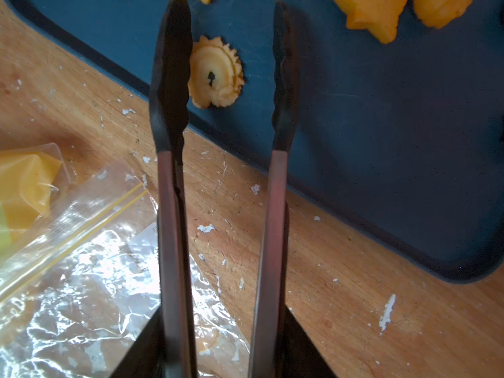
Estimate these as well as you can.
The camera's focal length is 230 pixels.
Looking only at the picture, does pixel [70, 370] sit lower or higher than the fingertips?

lower

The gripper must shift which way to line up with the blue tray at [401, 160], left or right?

right

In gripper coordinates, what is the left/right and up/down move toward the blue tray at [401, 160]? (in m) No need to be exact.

right: 0.13 meters / up: 0.03 meters

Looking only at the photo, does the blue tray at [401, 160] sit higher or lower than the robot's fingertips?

higher

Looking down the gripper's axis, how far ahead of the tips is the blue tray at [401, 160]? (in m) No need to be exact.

approximately 0.09 meters

